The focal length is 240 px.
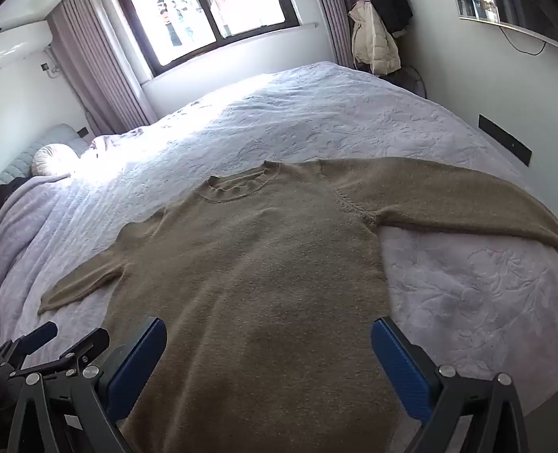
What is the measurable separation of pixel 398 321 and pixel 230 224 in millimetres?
267

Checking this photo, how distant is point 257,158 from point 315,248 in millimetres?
293

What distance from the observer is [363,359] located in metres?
0.17

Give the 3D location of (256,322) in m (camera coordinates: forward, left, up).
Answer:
(0.221, 0.022, -0.093)

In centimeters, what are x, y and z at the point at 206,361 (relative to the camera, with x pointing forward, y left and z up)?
(20.0, 6.9, -12.9)

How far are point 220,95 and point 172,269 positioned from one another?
124.6cm

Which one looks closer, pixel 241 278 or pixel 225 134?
pixel 241 278

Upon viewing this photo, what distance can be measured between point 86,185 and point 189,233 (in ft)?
3.18

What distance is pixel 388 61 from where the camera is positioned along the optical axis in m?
1.20

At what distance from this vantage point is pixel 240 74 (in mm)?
1633

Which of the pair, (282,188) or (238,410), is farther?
(282,188)

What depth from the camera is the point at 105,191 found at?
2.545ft

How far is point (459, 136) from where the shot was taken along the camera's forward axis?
1.067 feet

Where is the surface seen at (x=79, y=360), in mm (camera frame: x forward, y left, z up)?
(103, 135, -87)

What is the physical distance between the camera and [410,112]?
43.4 centimetres

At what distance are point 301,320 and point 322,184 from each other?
0.730ft

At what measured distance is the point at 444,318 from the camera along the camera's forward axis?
171mm

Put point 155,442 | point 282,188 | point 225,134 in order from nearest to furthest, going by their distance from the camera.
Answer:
point 155,442, point 282,188, point 225,134

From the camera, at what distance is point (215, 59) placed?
60.52 inches

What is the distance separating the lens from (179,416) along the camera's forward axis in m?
0.16

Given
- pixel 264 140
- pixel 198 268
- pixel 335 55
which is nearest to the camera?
pixel 198 268

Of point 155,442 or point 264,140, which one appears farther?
point 264,140

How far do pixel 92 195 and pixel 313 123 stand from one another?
90.6 cm
